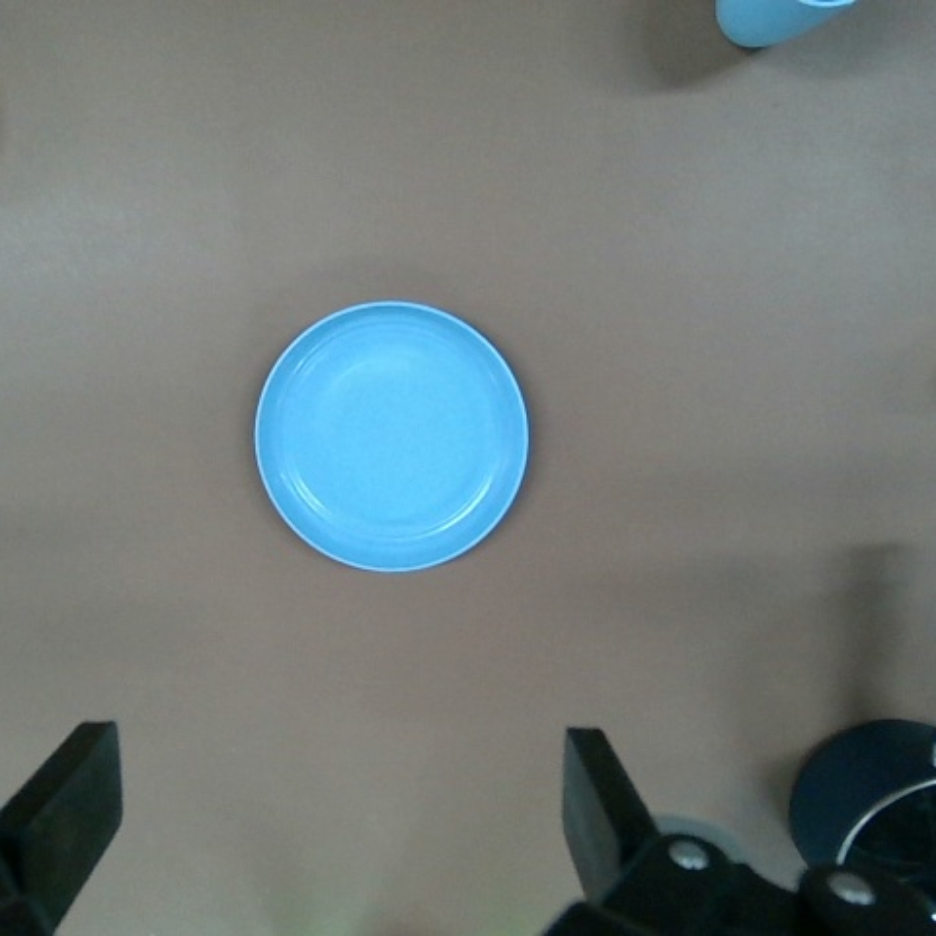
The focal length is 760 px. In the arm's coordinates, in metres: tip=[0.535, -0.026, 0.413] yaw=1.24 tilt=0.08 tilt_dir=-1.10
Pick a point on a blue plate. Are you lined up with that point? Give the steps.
Blue plate: pixel (392, 435)
Spot straight below the gripper: (411, 452)
Gap right in the picture ≈ -0.014 m
Gap up in the picture ≈ 0.013 m
Picture right, in the arm's axes = (cos(yaw), sin(yaw)) = (cos(1.24), sin(1.24)) = (0.325, 0.946)
Picture up, in the arm's axes = (-sin(yaw), cos(yaw)) = (-0.946, 0.325)
Move = gap right · picture right + gap up · picture up = -0.014 · (0.325, 0.946) + 0.013 · (-0.946, 0.325) = (-0.017, -0.009) m
New position = tip + move = (0.535, -0.026) + (-0.017, -0.009) = (0.518, -0.035) m
Distance to move = √((-0.017)² + (-0.009)²) = 0.019 m
Lined up (within 0.02 m)? 0.019 < 0.02, so yes
